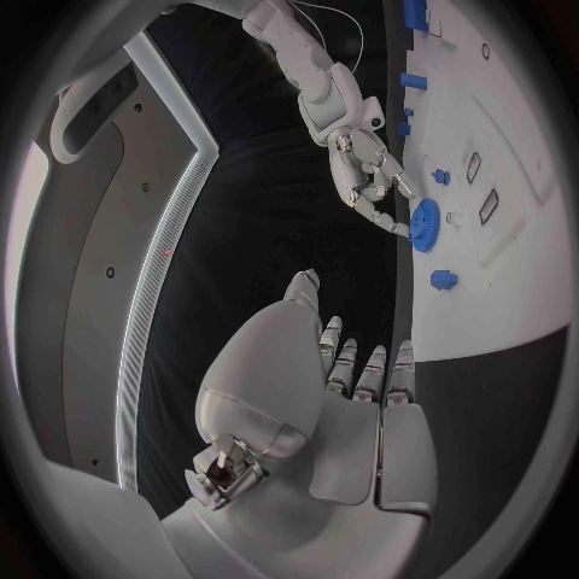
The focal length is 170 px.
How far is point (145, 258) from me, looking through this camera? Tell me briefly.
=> It's about 141 centimetres away.
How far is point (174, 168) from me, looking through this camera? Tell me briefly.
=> It's about 153 centimetres away.
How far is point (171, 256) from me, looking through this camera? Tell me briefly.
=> It's about 160 centimetres away.
